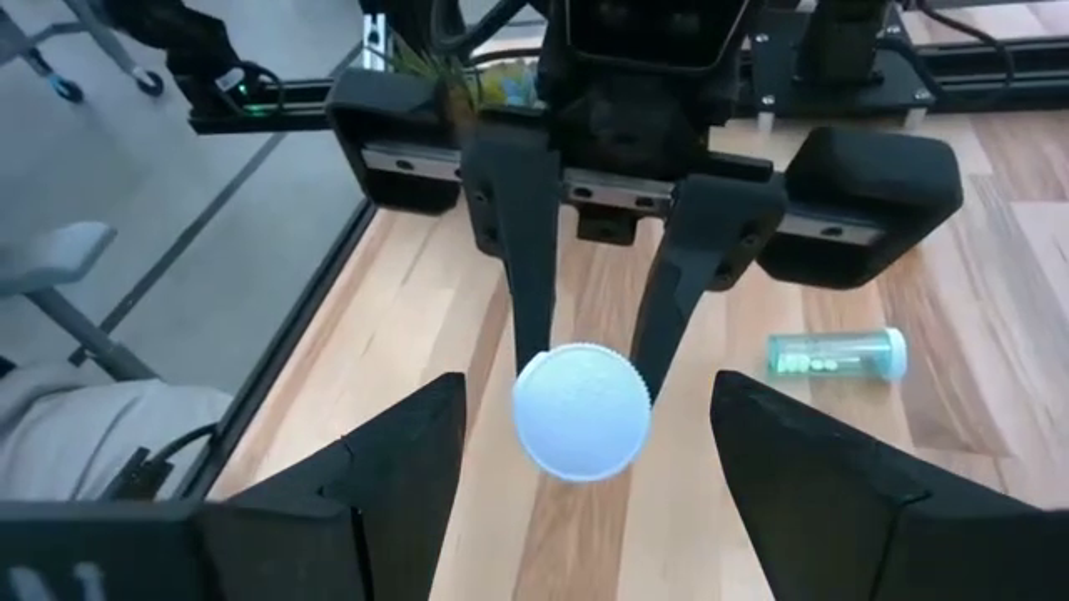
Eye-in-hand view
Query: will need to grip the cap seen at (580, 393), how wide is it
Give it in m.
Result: 0.026 meters.
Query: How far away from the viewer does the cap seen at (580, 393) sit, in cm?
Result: 10.2 centimeters.
